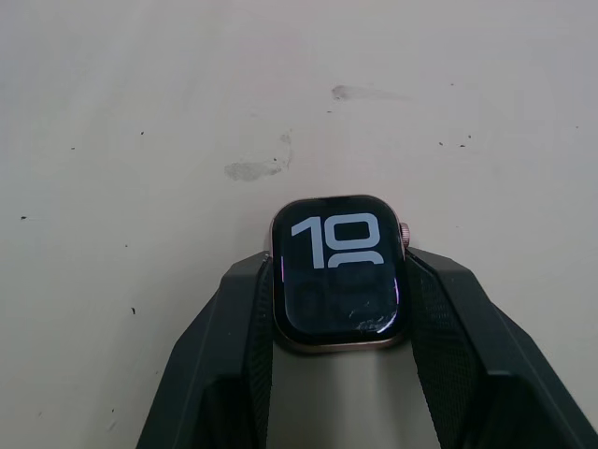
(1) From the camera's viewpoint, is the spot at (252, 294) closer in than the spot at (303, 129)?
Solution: yes
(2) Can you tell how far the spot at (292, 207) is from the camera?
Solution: 10.3 cm
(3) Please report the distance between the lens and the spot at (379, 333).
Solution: 8.8 cm
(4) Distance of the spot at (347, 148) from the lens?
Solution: 13.1 cm
